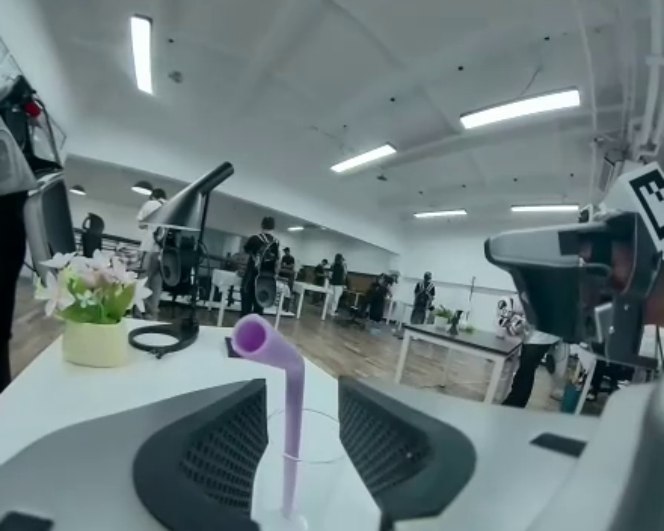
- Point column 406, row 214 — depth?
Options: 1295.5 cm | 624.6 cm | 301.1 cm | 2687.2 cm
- 624.6 cm
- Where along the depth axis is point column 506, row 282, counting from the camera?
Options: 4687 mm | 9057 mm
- 4687 mm
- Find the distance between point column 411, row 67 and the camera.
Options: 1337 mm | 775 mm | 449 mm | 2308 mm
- 2308 mm
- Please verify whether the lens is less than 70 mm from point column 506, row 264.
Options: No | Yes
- No
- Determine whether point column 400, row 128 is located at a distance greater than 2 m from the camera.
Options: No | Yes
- Yes
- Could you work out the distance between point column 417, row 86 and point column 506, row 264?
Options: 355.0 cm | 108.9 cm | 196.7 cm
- 355.0 cm
